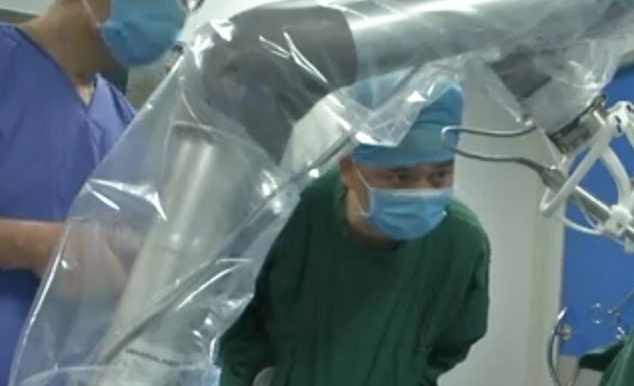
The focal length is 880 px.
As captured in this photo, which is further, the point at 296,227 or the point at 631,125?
the point at 296,227

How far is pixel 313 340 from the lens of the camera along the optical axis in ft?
4.07

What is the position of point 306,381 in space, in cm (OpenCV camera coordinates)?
(-1, 26, 122)

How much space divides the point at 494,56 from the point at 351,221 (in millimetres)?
604

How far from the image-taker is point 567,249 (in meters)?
2.89

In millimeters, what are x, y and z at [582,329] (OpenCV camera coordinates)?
(846, 438, 2759)

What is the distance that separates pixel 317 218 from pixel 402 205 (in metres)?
0.17

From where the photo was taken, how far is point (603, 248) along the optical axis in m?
2.71

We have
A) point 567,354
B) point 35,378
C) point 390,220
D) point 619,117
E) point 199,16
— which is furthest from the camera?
point 567,354

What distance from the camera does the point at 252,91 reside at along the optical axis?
0.61 metres

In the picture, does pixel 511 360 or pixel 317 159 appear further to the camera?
pixel 511 360

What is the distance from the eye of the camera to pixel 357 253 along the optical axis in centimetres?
127

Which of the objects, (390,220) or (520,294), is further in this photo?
(520,294)

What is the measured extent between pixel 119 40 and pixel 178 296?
0.48 m

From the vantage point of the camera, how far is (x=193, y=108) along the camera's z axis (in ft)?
2.05

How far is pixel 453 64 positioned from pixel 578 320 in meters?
2.27

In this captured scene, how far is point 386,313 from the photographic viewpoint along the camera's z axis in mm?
1264

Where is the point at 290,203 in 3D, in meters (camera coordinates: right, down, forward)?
(-0.02, 0.01, 0.67)

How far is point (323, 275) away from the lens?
1.26 metres

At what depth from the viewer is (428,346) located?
1337mm

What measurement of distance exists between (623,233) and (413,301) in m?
0.60

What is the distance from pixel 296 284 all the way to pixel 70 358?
0.67 metres

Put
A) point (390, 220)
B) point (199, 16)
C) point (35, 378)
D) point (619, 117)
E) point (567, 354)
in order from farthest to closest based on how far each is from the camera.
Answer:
point (567, 354) → point (199, 16) → point (390, 220) → point (619, 117) → point (35, 378)
